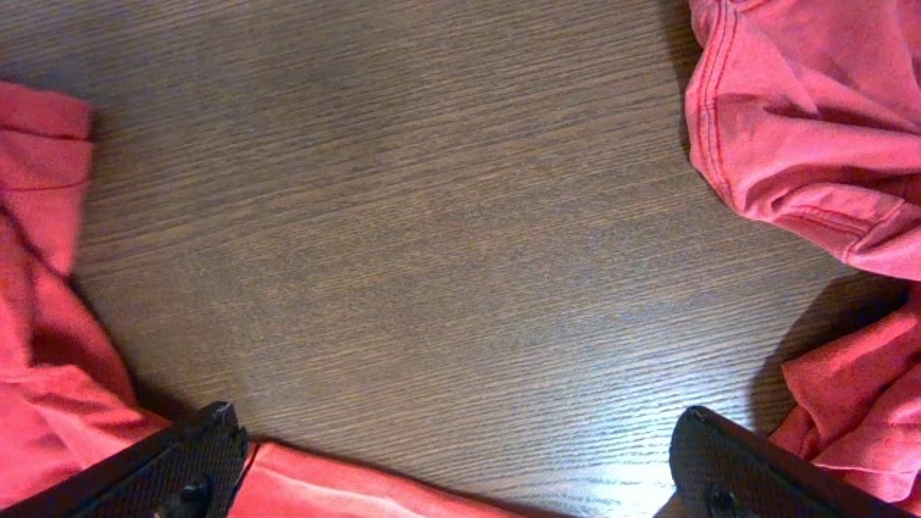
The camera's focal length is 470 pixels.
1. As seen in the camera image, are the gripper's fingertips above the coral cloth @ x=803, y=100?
no
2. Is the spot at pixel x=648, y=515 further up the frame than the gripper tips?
no
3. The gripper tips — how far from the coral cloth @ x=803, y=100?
~203 millimeters
